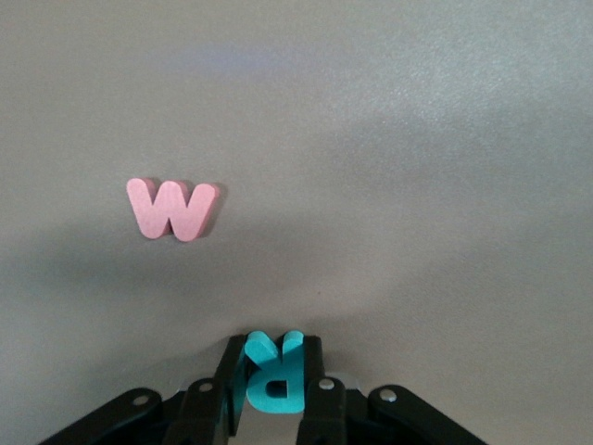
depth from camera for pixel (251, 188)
about 5.9 inches
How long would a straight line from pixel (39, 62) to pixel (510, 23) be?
about 7.4 inches
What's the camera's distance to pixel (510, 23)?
about 5.4 inches
